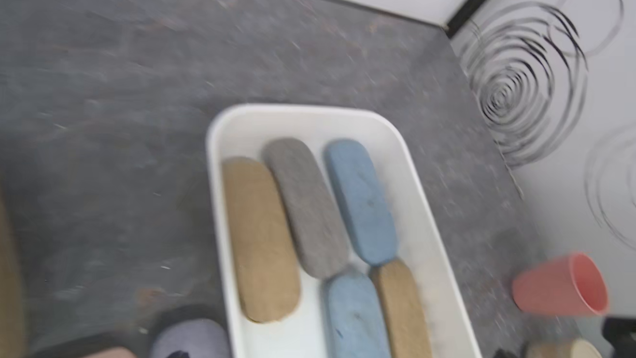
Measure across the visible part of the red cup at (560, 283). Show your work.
Actual size ≈ 7.9 cm
Endpoints: (560, 257), (560, 316)
Size in the image = 316 - 257 = 59 px
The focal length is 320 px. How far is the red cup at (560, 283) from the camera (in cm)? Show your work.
Distance from the camera = focal length * actual size / size in the image = 320 * 7.9 / 59 = 42.8 cm
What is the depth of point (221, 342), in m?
0.280
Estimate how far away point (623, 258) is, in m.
0.560
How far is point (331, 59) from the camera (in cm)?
54.3
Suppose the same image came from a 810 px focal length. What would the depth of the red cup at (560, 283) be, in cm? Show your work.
Distance from the camera = focal length * actual size / size in the image = 810 * 7.9 / 59 = 108.5 cm
